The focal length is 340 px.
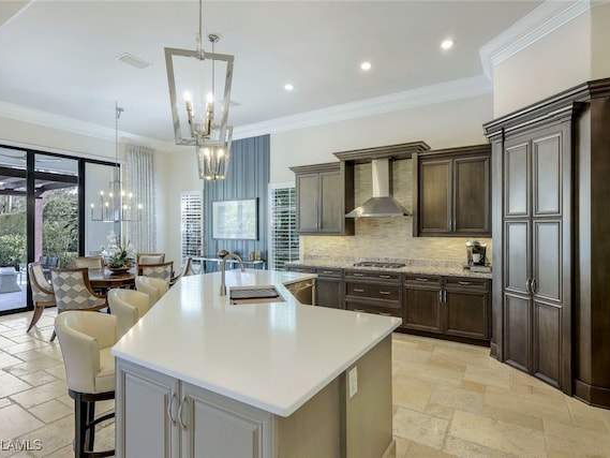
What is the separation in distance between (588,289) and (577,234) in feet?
1.54

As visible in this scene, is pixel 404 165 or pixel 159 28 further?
pixel 404 165

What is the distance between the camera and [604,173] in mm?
2807

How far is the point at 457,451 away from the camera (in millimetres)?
2301

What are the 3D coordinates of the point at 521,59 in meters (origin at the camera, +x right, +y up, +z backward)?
(2.35, 1.84, -3.69)

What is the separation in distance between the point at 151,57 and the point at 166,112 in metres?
2.03

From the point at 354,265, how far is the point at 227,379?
4.21 metres

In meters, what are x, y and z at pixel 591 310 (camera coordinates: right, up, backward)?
(2.40, -0.69, -2.85)

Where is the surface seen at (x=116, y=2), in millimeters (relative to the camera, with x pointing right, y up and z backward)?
(-1709, 2049, -3146)

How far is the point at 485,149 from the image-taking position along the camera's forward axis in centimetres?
436

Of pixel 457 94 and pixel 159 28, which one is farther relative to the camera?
pixel 457 94

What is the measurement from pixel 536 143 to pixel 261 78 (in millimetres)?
3401

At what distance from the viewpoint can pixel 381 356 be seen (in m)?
2.04

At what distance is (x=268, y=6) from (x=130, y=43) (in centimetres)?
171

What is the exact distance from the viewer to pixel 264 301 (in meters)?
2.78

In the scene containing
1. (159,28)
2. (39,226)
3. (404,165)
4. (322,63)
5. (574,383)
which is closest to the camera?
(574,383)

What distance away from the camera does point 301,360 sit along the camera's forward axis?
1.52 m

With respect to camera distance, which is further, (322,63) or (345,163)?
(345,163)

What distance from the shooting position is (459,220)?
4570mm

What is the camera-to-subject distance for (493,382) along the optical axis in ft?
10.8

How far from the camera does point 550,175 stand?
10.4ft

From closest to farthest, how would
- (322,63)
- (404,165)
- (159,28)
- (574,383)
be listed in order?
(574,383)
(159,28)
(322,63)
(404,165)

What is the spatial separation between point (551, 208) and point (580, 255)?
482 mm
